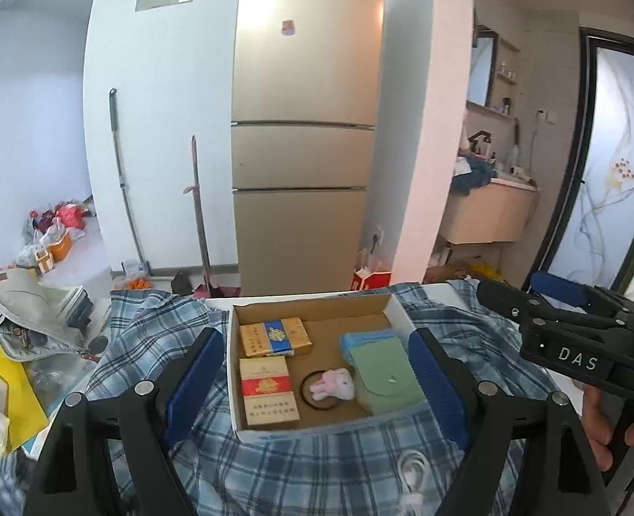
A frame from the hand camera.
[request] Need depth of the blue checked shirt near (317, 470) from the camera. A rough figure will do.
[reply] ~22 cm
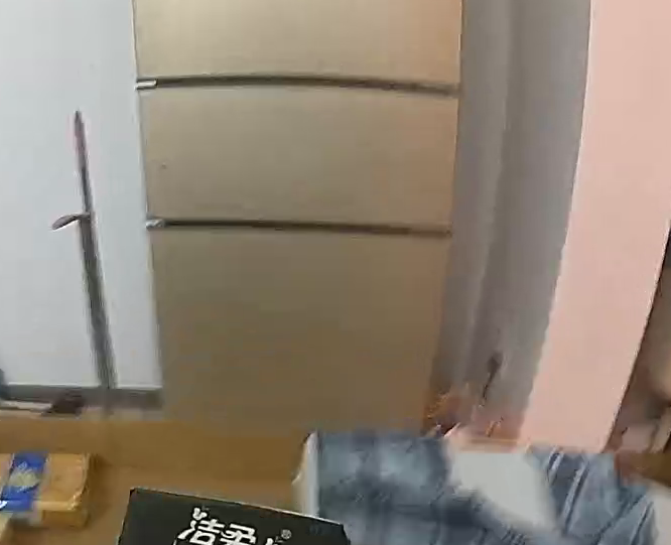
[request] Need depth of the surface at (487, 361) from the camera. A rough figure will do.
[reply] ~156 cm
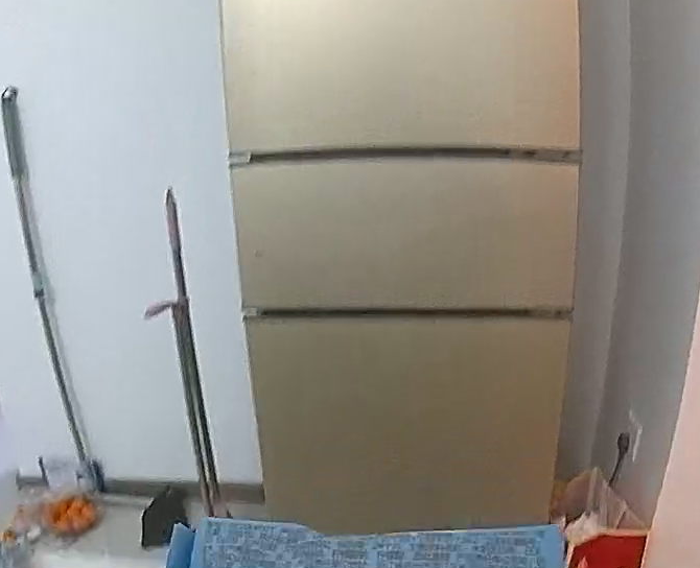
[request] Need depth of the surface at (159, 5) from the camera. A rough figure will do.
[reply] ~136 cm
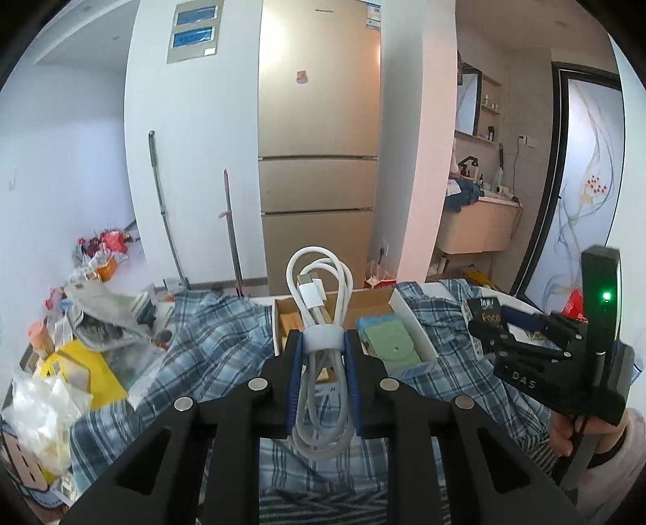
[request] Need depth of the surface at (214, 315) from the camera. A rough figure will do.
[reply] ~42 cm
